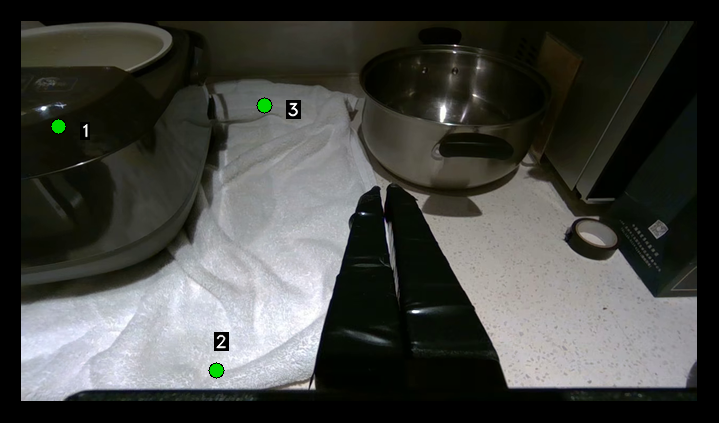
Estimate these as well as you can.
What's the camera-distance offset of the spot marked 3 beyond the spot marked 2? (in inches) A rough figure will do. Approx. 11 inches
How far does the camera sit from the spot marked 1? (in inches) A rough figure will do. Approx. 9 inches
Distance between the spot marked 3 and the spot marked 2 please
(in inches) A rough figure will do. Approx. 17 inches
